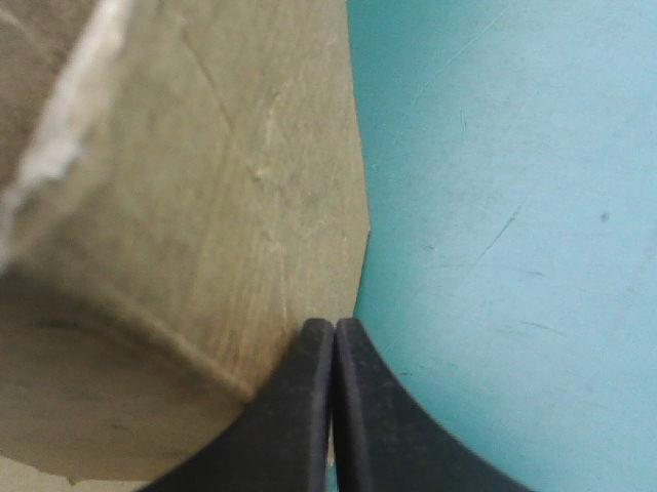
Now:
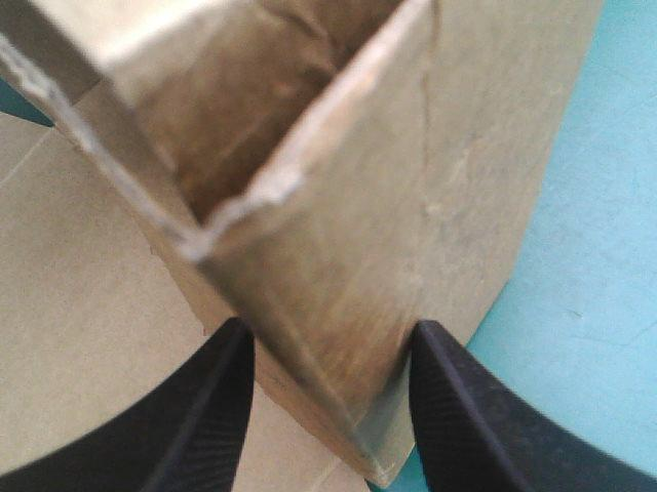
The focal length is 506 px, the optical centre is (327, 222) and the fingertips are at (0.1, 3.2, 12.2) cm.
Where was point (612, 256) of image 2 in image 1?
[453, 190]
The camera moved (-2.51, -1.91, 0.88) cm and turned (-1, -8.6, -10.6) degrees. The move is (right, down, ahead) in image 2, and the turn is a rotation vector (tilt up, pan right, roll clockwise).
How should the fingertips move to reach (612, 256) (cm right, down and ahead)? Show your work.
Same point in image 1: (453, 190)
Lens distortion: small
With the camera's turn undone = (453, 190) rotated by (1, 8.6, 10.6) degrees = (542, 212)
Parallax in x = 542 - 612 = -70 px
Pixels from centre = 542 - 327 = 215 px
Depth = (focal length * move right - pixels from centre * move ahead) / parallax = (506 * (-2.51) - 215 * 0.88) / (-70) = (-1270.06 - 189.2) / (-70) = -1459.26 / (-70) = 20.8 cm
Right of the camera ~ 11.5 cm
Down from the camera ~ 1.4 cm
From the fingertips = (right, down, depth) - fingertips = (11.5, 1.4, 20.8) - (0.1, 3.2, 12.2) = (11.4, -1.8, 8.6) cm
Between the fingers? no
